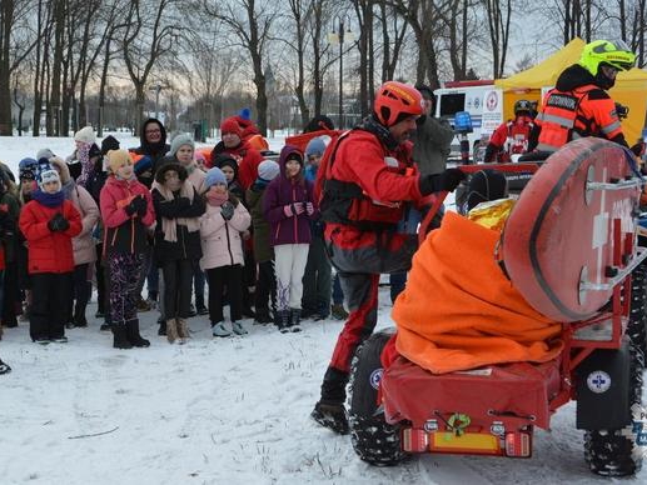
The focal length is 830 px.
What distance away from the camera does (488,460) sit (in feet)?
13.6

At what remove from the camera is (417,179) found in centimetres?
408

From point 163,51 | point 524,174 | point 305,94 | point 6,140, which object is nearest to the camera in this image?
point 524,174

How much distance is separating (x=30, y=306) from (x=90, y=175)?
5.88 ft

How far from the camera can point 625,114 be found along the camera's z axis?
6.58m

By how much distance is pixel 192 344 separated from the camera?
745cm

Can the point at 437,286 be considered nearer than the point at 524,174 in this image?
Yes

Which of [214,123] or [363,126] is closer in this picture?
[363,126]

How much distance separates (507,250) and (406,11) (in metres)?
30.4

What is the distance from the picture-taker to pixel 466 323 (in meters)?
3.44

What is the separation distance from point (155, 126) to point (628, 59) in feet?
17.4

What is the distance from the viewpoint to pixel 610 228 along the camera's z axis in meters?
3.60

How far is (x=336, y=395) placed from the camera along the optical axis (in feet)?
15.3

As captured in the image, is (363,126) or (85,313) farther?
(85,313)

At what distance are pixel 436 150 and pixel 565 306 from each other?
4338 millimetres

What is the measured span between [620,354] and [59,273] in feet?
17.5

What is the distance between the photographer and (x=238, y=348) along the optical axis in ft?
23.7

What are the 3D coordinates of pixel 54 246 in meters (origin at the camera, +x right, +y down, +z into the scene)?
(-2.45, 0.04, 7.51)

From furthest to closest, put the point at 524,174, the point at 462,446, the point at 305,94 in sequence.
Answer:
the point at 305,94, the point at 524,174, the point at 462,446

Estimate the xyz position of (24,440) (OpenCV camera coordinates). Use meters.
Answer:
(-1.77, 1.17, 4.88)

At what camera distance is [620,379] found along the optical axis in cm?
368

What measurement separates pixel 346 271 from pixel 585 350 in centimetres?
147

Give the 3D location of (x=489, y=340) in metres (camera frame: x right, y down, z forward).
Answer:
(0.68, 0.40, 3.42)
